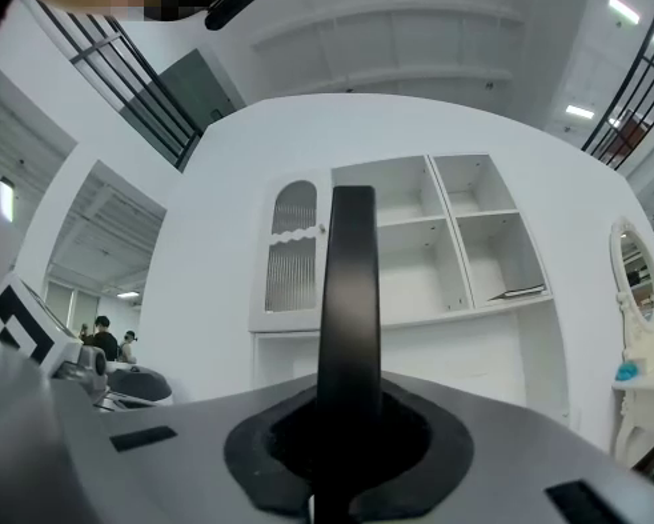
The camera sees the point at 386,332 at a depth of 73.7 centimeters.
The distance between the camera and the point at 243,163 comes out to 151.7 centimeters.
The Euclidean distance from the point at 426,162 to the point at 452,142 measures 60.4 centimeters.
